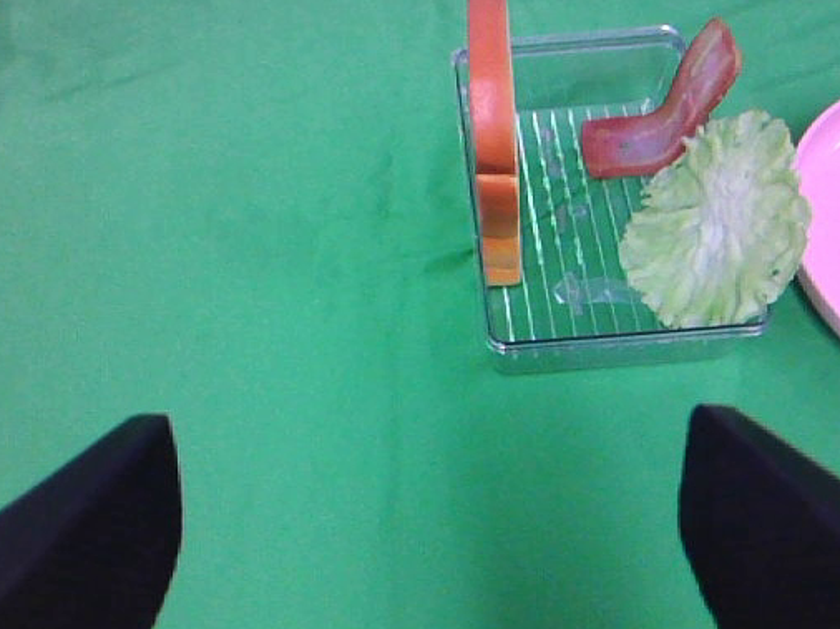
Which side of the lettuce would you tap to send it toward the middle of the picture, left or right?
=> Right
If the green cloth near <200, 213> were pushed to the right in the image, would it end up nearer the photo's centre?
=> Yes
